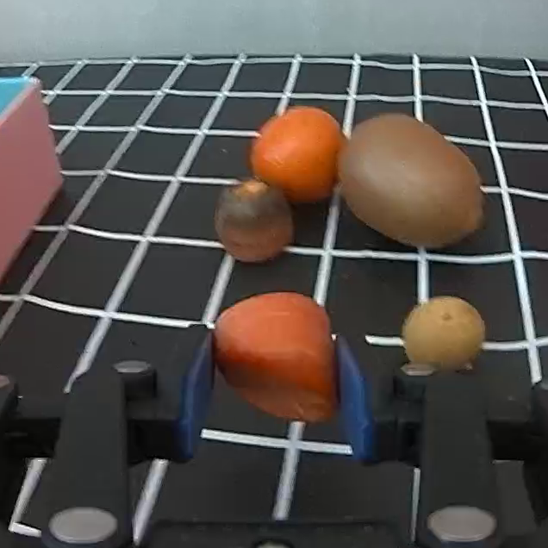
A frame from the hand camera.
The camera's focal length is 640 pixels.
### To push the small round fruit at (445, 333) away from the small brown fruit at (253, 220), which side of the small round fruit at (445, 333) does my hand go on, right or left, from the camera's view?
left

### Sorting the small round fruit at (445, 333) and the small brown fruit at (253, 220) by pixel x in ascending order, which comes first, the small round fruit at (445, 333) or the small brown fruit at (253, 220)?
the small brown fruit

### If a loop walks image rows from top to bottom, which of the small brown fruit at (253, 220) or the small round fruit at (445, 333) does it hit last?
the small round fruit

